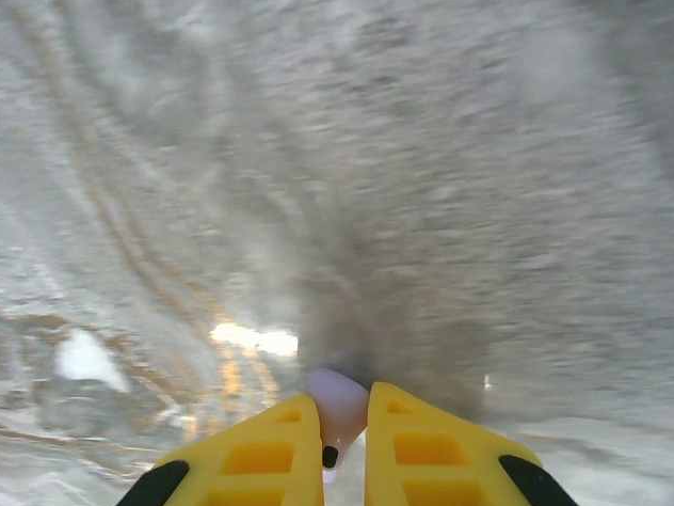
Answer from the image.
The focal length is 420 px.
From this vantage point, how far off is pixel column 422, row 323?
Estimated at 0.09m.

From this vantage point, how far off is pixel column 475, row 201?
Estimated at 0.08m.

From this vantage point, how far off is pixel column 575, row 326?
Estimated at 0.08m.

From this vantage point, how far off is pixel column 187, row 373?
Estimated at 0.11m.

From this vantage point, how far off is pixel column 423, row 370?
Estimated at 0.09m.

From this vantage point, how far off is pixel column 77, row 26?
Estimated at 0.08m.

